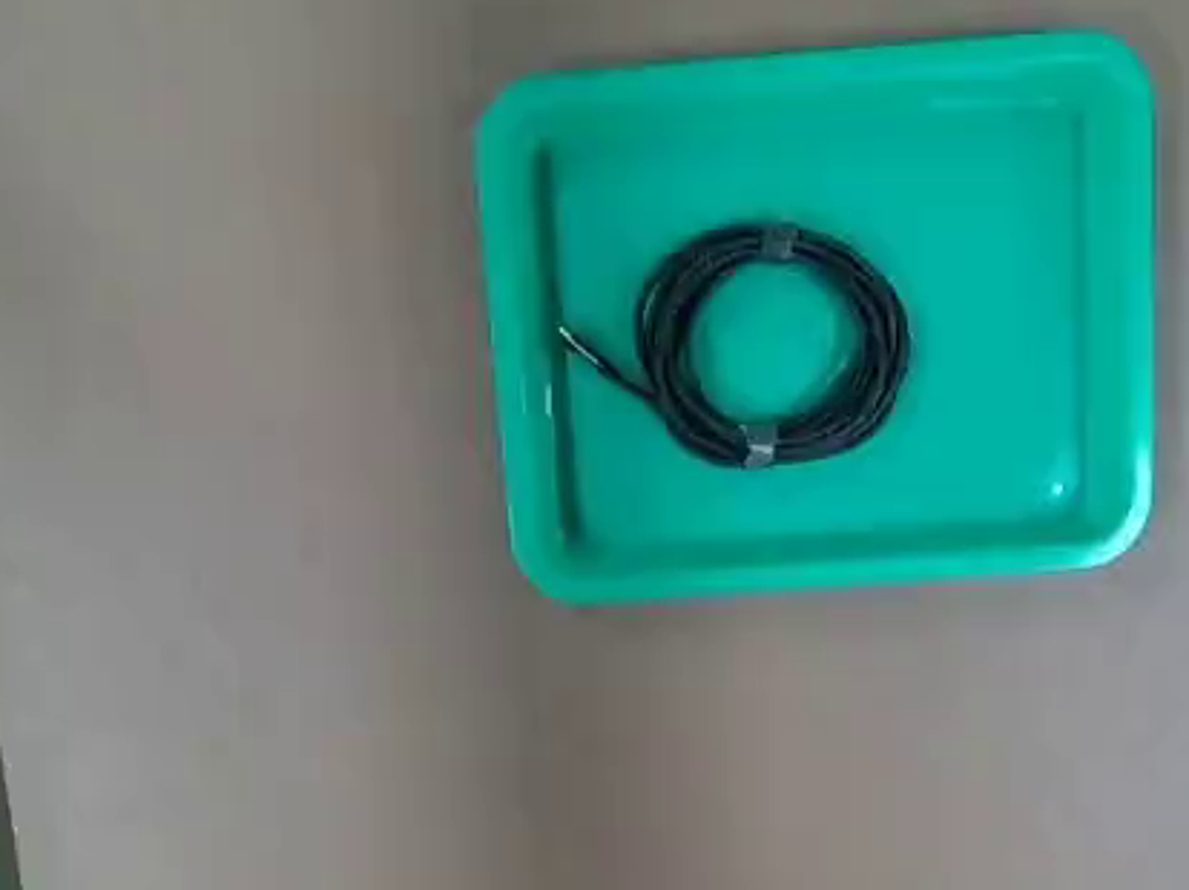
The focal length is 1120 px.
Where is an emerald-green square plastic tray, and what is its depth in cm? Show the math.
Position in the image: (983, 165)
Endpoints: (492, 342), (1151, 294)
Size in pixels = √((1151 − 492)² + (342 − 294)²) = 661 px
Real size ≈ 33.7 cm
Distance = focal length × real size / size in pixels = 1120 × 33.7 / 661 = 57.1 cm
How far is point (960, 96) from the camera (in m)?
0.560
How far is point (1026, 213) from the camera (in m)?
0.577
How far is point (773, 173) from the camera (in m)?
0.577
